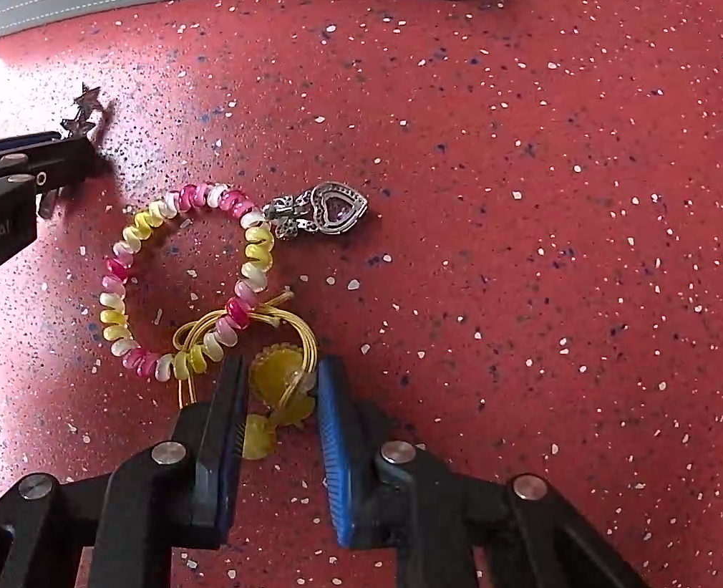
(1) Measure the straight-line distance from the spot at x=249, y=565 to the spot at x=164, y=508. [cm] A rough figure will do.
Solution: They're about 10 cm apart.
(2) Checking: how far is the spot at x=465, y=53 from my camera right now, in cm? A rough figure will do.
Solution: It's roughly 16 cm from the lens.
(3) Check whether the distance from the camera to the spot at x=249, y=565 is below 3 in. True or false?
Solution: False.
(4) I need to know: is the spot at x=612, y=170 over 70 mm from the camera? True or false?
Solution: True.
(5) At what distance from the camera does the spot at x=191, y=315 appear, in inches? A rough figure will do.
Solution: Its depth is about 6 in.
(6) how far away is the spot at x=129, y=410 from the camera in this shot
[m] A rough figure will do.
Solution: The depth is 0.14 m.
